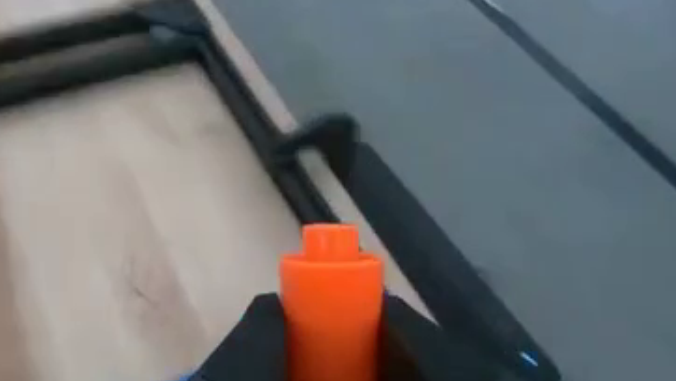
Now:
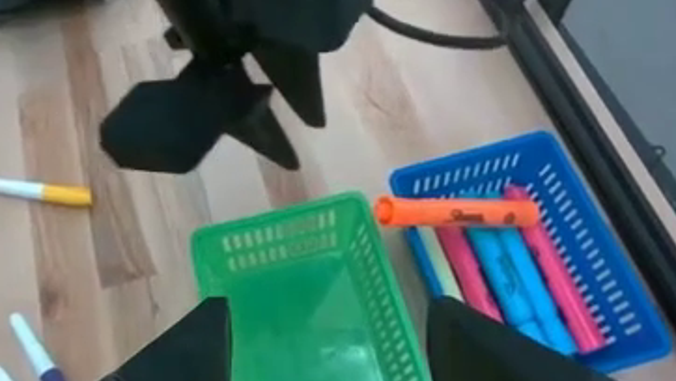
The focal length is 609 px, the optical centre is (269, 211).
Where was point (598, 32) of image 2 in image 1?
[423, 152]
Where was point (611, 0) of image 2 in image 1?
[431, 122]
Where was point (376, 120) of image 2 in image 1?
[138, 312]
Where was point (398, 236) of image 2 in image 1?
out of view
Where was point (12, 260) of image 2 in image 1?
out of view
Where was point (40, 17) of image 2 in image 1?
out of view
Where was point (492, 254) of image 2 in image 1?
out of view
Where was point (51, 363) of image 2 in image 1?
out of view
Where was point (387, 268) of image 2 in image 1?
out of view
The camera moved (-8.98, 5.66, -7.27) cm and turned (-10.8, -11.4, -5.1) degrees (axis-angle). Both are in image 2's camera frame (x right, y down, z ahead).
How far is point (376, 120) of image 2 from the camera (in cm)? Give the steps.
Same point in image 1: (138, 312)
Lens distortion: small
Without the rotation = (138, 312) rotated by (10.8, 11.4, 5.1) degrees = (259, 189)
Disparity in x = 259 - 376 = -117 px
Pixels from centre = 259 - 269 = -10 px
Depth = (focal length × move right - pixels from centre × move ahead) / disparity = (609 × (-8.98) - (-10) × (-7.27)) / (-117) = (-5468.82 - 72.7) / (-117) = -5541.52 / (-117) = 47.4 cm
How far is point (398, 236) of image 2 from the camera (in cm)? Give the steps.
Same point in image 1: out of view, so can't triangulate
Depth ≈ 43.1 cm
